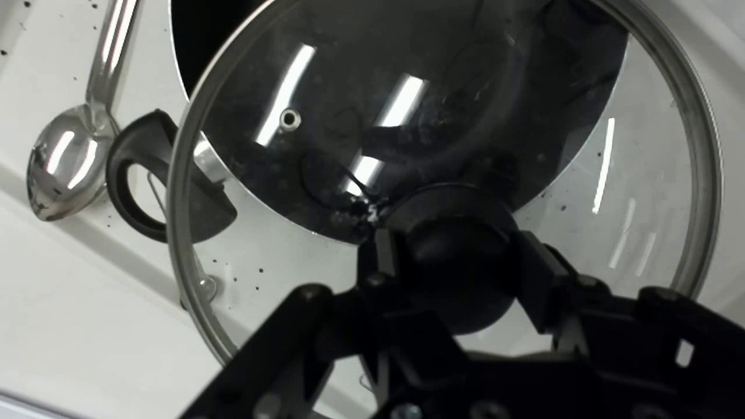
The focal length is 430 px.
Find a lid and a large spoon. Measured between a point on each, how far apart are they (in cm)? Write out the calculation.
Lid: pixel (368, 99), depth: about 20.1 cm
Large spoon: pixel (73, 143), depth: about 34.3 cm
Difference in the image plane: about 23.8 cm
Depth difference = 34.3 - 20.1 = 14.2 cm
Distance = sqrt(difference in the image plane^2 + depth difference^2) = sqrt(23.8^2 + 14.2^2) = 27.7 cm
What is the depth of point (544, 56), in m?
0.197
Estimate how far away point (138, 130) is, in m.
0.260
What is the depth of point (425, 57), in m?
0.196
